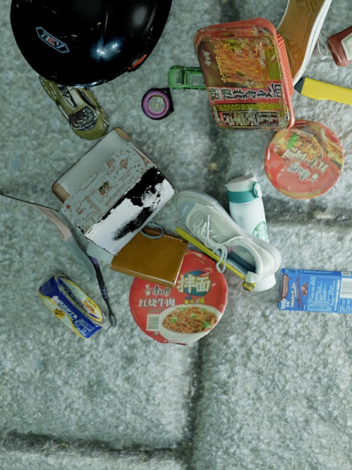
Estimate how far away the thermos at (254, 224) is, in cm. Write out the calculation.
Edges: (248, 175), (265, 289)
Real span across the line of sight ≈ 22.3 cm
Span in the image = √((265 − 248)² + (289 − 175)²) = 115 px
Focal length ≈ 600 px
Distance from the camera = focal length × real span ÷ span in the image = 600 × 22.3 ÷ 115 = 116.3 cm
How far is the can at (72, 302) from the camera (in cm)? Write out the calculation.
Edges: (46, 280), (97, 331)
Real span across the line of sight ≈ 14.7 cm
Span in the image = √((97 − 46)² + (331 − 280)²) = 72 px
Distance from the camera = focal length × real span ÷ span in the image = 600 × 14.7 ÷ 72 = 122.5 cm
